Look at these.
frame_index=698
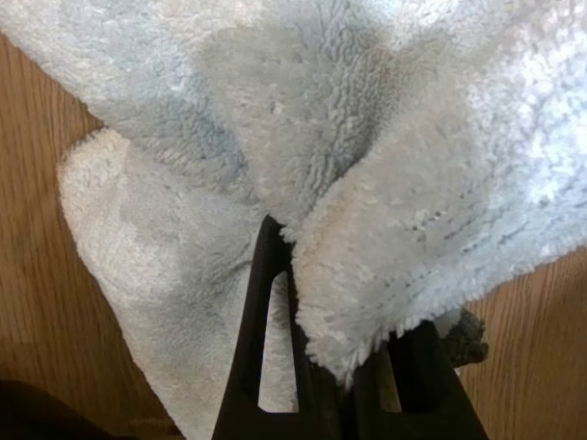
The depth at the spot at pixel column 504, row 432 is 17.2 inches.
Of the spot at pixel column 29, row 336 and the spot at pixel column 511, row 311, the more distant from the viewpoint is the spot at pixel column 29, row 336.
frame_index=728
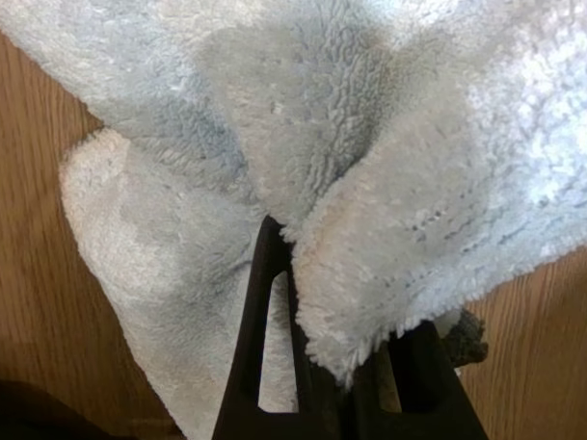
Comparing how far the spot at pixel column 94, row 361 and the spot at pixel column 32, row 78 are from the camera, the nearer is the spot at pixel column 32, row 78.
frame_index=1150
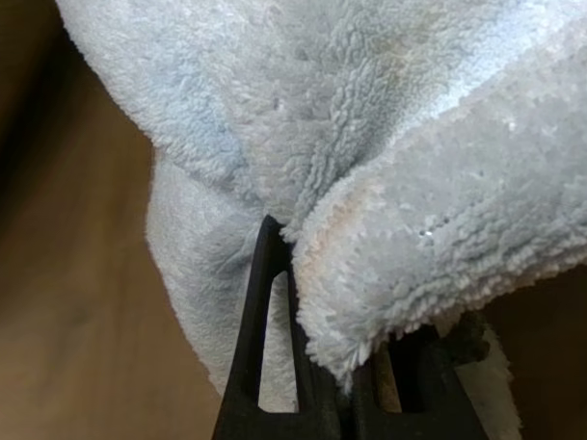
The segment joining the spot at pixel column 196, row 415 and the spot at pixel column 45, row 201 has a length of 4.9 inches.
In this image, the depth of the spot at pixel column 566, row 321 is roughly 6.9 inches.
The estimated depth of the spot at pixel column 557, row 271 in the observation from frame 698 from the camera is 15.7 inches.
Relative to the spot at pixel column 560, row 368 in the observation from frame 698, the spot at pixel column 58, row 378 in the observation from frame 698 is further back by 4.1 inches.
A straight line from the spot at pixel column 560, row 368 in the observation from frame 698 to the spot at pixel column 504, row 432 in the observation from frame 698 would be 2.6 inches long.
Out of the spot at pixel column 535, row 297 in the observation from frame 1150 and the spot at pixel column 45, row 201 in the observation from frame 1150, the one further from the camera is the spot at pixel column 45, row 201 in the observation from frame 1150.
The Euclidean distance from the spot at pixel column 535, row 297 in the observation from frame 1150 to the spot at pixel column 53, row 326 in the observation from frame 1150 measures 8.7 inches.
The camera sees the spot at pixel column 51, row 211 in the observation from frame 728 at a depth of 17.9 inches.
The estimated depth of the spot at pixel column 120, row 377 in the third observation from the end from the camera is 20.0 inches.
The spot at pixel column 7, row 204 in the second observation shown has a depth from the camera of 17.9 inches.
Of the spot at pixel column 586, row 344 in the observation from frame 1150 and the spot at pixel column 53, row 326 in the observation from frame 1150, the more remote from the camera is the spot at pixel column 53, row 326 in the observation from frame 1150.
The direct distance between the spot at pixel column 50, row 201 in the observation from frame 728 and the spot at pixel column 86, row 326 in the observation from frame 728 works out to 4.2 inches.
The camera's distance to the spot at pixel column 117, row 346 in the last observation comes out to 10.5 inches.
